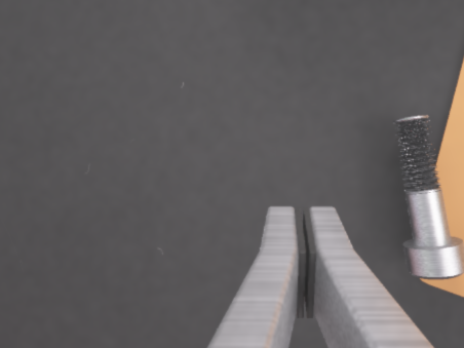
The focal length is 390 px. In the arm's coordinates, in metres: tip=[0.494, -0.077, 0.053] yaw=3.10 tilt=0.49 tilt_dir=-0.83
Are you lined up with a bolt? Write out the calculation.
Bolt: pixel (426, 208)
Spot straight below the gripper: (354, 194)
Error right in the picture ≈ 0.042 m
Error up in the picture ≈ -0.001 m
Picture right, in the arm's axes = (cos(yaw), sin(yaw)) = (cos(3.10), sin(3.10)) = (-0.999, 0.042)
Picture up, in the arm's axes = (-sin(yaw), cos(yaw)) = (-0.042, -0.999)
Move = error right × picture right + error up × picture up = 0.042 × (-0.999, 0.042) + (-0.001) × (-0.042, -0.999) = (-0.042, 0.003) m
Goal = tip + move = (0.494, -0.077) + (-0.042, 0.003) = (0.452, -0.074) m
Distance to move = √((-0.042)² + 0.003²) = 0.042 m
Lined up (within 0.02 m)? 0.042 ≥ 0.02, so no
